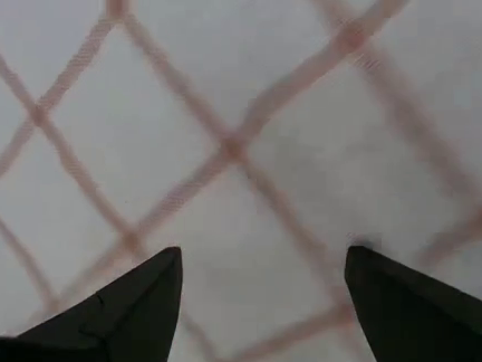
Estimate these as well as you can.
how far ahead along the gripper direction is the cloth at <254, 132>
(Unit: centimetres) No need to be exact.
3
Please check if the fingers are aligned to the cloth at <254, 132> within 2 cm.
No.
